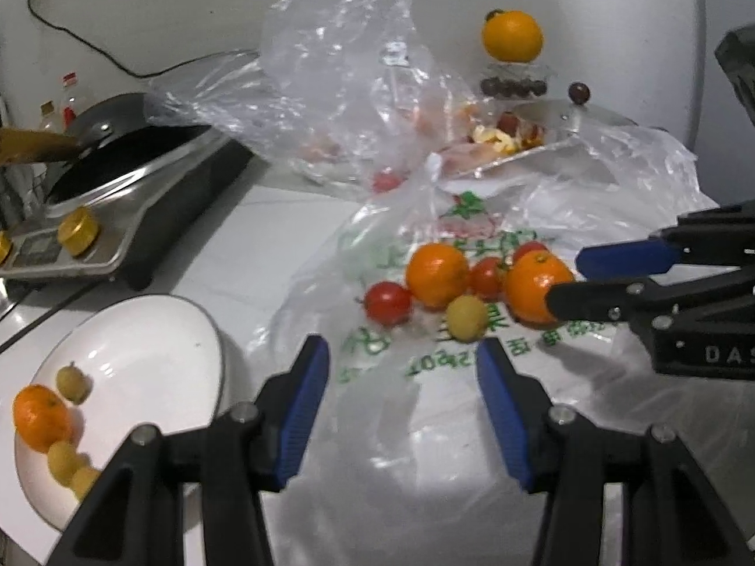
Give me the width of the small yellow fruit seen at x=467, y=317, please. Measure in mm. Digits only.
24

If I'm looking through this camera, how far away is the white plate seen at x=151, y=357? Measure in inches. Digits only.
7.6

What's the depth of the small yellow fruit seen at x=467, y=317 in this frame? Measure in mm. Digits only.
194

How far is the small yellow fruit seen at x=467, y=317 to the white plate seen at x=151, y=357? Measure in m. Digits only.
0.210

